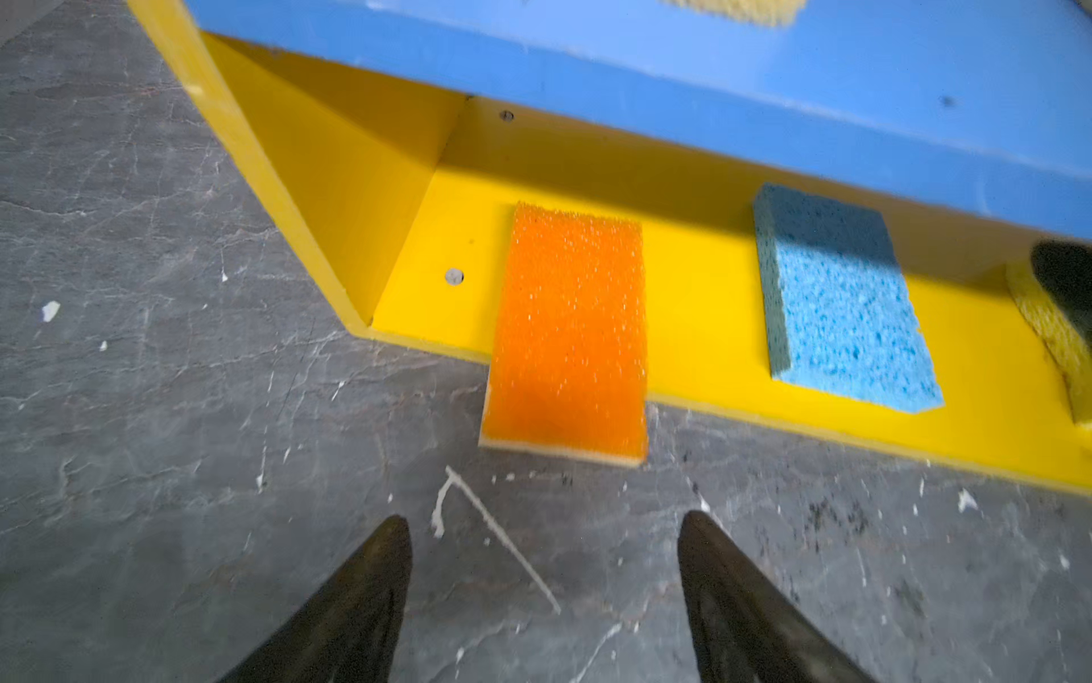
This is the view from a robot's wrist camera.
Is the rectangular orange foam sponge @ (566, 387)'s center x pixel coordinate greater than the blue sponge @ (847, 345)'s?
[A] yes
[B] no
[B] no
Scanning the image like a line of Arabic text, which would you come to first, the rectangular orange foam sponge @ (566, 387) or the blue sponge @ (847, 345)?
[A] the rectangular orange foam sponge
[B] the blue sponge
[B] the blue sponge
